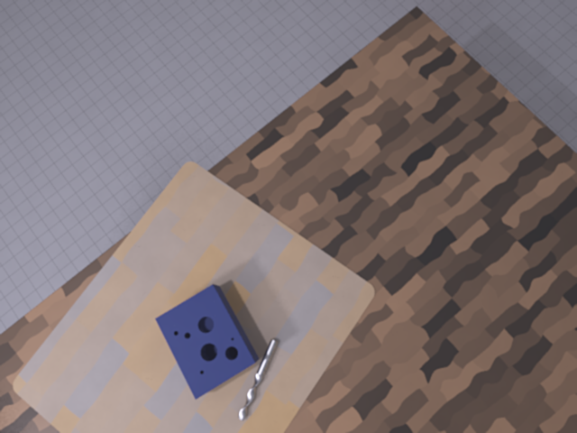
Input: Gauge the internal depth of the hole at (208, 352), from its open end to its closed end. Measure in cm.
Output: 3.4 centimetres
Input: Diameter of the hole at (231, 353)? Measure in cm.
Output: 2.0 centimetres
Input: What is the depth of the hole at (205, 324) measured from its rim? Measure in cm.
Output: 1.7 centimetres
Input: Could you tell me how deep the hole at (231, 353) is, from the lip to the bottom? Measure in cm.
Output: 3.2 centimetres
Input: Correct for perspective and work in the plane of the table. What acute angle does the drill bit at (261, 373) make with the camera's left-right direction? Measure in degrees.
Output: 66°
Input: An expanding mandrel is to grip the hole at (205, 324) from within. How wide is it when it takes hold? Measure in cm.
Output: 2.5 centimetres
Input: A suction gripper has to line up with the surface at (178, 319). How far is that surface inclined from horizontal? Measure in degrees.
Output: 0°
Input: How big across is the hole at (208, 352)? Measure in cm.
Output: 2.6 centimetres
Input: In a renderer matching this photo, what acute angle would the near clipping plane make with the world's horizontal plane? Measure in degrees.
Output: 13°
